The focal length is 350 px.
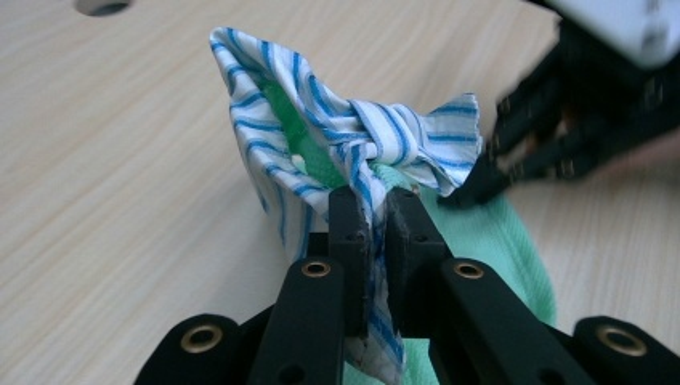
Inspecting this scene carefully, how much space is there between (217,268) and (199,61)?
17.7 cm

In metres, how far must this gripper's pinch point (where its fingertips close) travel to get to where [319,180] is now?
0.027

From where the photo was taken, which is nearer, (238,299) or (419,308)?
(419,308)

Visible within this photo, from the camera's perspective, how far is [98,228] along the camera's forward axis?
208mm

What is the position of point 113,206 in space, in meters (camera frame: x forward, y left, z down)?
(0.215, 0.141, 0.008)

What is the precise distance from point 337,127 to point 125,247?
0.165 meters

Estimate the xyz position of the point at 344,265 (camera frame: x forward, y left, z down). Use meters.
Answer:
(0.078, -0.001, 0.016)

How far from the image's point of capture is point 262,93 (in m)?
0.136

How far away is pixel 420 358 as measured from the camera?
0.590ft

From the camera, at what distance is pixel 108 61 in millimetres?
276

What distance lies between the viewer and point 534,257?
0.707ft

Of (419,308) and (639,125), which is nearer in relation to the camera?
(419,308)

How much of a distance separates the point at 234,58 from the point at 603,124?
17.2 centimetres

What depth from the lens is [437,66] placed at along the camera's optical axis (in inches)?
11.94

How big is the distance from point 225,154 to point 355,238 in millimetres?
185

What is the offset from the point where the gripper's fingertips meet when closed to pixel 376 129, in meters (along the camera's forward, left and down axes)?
(-0.007, -0.001, -0.027)

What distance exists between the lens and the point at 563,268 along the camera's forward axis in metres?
0.218

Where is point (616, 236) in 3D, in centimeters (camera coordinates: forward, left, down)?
(23.3, -18.6, 3.0)

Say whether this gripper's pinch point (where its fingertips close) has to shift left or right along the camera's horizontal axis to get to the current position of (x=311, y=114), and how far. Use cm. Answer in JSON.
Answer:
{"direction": "left", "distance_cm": 1.9}

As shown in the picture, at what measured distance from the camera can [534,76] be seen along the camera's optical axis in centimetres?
18.8

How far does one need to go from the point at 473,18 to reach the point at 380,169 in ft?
1.010

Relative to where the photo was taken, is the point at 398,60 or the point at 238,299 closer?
the point at 238,299

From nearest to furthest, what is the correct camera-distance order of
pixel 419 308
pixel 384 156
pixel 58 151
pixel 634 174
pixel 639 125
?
pixel 419 308 < pixel 384 156 < pixel 639 125 < pixel 58 151 < pixel 634 174

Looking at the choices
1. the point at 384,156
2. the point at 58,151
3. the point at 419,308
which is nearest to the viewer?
the point at 419,308

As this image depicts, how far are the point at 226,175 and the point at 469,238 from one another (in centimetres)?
16.2

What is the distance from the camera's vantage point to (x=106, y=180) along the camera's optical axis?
0.735ft

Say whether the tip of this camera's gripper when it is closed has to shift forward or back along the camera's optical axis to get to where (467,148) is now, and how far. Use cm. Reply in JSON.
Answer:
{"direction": "forward", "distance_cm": 2.0}
